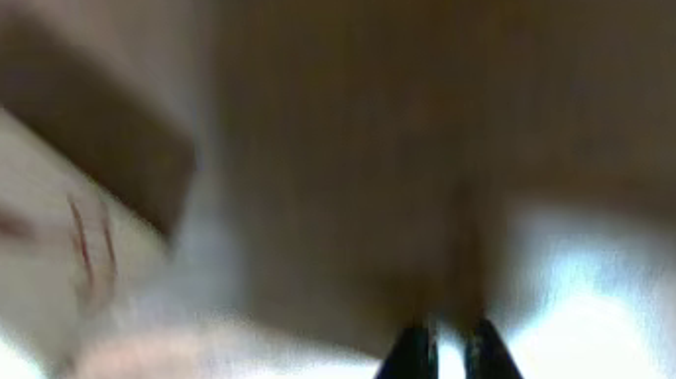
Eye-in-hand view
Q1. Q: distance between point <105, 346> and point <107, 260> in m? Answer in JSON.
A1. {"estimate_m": 0.018}

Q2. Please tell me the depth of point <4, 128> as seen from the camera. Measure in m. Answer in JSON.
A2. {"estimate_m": 0.099}

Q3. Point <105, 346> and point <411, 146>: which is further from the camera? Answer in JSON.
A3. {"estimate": "point <105, 346>"}

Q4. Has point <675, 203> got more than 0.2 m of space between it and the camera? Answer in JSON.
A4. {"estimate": false}

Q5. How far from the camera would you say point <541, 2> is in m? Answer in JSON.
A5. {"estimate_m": 0.079}

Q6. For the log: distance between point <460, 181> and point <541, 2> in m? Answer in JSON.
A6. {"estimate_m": 0.027}

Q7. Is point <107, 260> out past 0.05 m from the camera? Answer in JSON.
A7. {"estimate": true}

